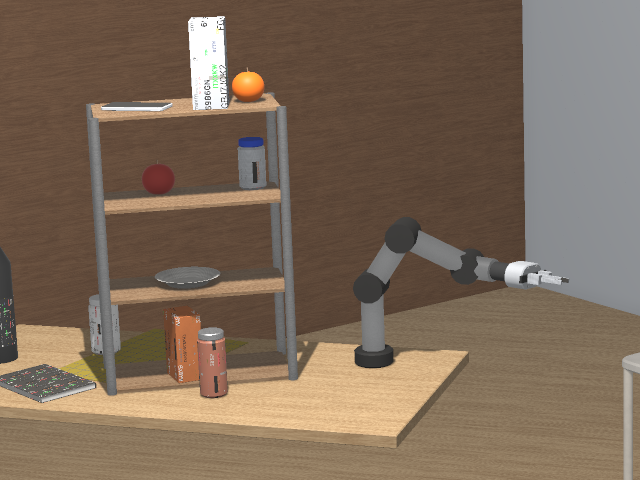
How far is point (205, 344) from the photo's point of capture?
395.0 centimetres

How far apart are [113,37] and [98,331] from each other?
256.6 cm

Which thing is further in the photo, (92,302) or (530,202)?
(530,202)

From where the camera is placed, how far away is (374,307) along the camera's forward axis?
4.131 meters

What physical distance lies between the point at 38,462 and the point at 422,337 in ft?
6.093

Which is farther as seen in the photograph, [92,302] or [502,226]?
[502,226]

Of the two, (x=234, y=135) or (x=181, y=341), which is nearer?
(x=181, y=341)

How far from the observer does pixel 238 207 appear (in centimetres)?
711.4

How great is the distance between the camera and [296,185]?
7.253m

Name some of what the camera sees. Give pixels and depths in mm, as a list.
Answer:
- book [45, 383]: 4089 mm
- box [182, 343]: 4048 mm

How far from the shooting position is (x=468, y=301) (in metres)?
7.782

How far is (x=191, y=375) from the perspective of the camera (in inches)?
160.30

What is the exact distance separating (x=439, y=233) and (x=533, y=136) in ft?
1.962

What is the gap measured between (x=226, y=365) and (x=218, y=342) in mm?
238

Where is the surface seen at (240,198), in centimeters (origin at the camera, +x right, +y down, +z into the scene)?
(-17.5, -9.1, 401.3)

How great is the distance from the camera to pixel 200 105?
12.940 feet

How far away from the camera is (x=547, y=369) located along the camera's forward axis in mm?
6818

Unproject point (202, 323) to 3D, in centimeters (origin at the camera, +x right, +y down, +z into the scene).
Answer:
(-45.7, 32.5, 711.1)
